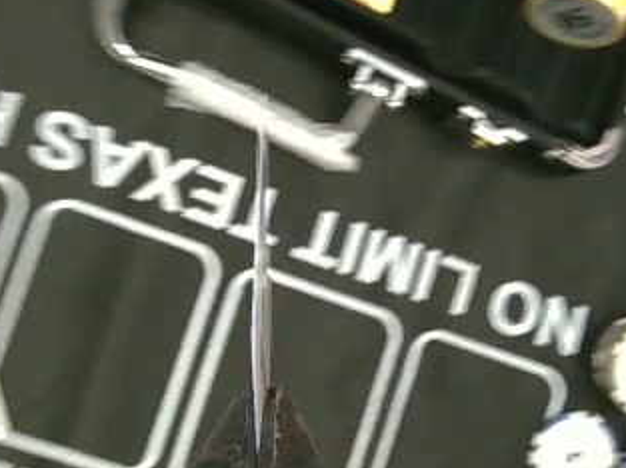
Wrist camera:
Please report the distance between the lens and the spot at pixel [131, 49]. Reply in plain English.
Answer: Looks like 307 millimeters.
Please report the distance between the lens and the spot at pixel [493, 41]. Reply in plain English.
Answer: Looks like 322 millimeters.
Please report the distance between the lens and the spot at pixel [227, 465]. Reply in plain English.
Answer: Looks like 106 millimeters.
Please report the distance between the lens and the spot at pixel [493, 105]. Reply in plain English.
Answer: Looks like 308 millimeters.
